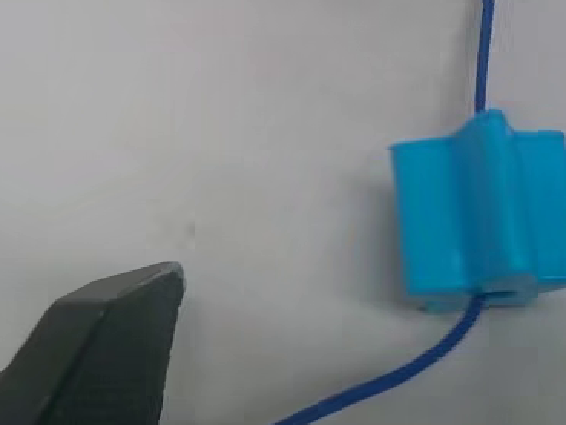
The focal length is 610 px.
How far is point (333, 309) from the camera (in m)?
0.119
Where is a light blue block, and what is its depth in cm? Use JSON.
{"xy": [487, 201], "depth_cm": 9.7}
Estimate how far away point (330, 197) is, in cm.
12.8
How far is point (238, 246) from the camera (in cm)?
12.6
